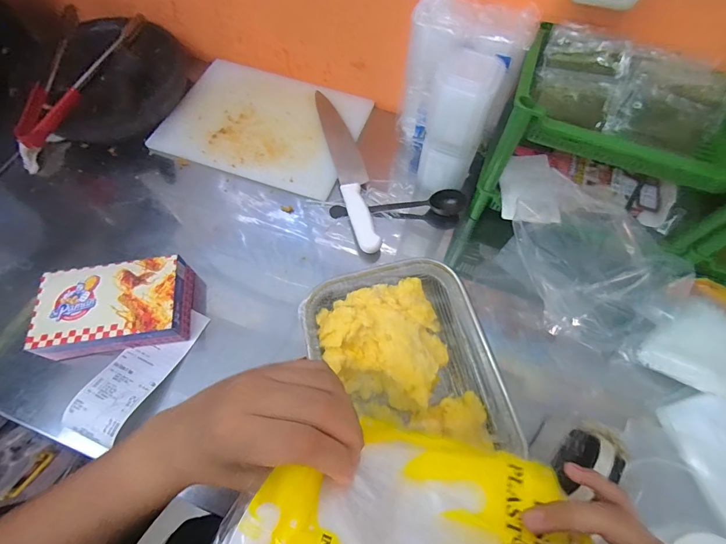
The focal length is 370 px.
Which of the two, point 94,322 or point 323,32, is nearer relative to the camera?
point 94,322

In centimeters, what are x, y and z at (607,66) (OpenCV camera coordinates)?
(31.0, -26.1, 47.1)

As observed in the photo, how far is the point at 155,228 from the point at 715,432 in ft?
2.723

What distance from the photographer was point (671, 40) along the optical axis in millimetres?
604

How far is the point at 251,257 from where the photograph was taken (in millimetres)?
573

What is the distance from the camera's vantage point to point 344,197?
1.990 feet

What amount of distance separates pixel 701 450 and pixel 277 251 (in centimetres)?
60.4

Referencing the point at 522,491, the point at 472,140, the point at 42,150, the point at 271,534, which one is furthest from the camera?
the point at 42,150

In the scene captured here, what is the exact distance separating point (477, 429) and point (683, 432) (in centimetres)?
26.8

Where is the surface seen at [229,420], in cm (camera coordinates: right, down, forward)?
(-6.7, 7.5, 18.6)

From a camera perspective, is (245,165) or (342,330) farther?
(245,165)

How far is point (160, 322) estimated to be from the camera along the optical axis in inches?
18.40

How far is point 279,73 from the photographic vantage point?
0.742 m

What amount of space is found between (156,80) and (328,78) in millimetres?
310

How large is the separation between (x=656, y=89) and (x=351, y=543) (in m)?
0.584

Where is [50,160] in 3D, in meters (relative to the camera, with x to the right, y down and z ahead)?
(-0.533, -0.191, 0.632)

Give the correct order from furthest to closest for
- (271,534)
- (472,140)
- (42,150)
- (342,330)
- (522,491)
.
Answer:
(42,150), (472,140), (342,330), (522,491), (271,534)

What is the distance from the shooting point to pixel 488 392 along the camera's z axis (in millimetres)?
447

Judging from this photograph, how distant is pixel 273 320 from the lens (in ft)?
1.749

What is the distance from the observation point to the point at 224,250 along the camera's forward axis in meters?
0.577

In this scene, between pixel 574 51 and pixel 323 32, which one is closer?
pixel 574 51

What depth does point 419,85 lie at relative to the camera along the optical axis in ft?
1.823

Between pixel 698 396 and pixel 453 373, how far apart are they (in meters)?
0.308
